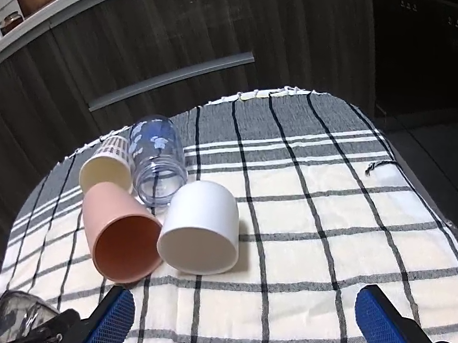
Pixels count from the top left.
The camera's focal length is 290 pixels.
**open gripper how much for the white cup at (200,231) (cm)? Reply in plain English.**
The real-world width of the white cup at (200,231) is close to 6.0 centimeters.

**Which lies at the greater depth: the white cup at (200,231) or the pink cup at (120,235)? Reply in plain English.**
Of the pair the white cup at (200,231) and the pink cup at (120,235), the one farther out is the pink cup.

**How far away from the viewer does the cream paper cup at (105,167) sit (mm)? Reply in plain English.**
The cream paper cup at (105,167) appears at a camera distance of 320 millimeters.

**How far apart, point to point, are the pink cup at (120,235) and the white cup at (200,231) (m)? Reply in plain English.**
Between the pink cup at (120,235) and the white cup at (200,231), the distance is 0.104 meters.

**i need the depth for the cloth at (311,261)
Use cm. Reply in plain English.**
The camera is separated from the cloth at (311,261) by 24.0 centimeters.

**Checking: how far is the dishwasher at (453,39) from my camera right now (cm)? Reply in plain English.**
Relative to the camera, the dishwasher at (453,39) sits at a depth of 40.3 centimeters.

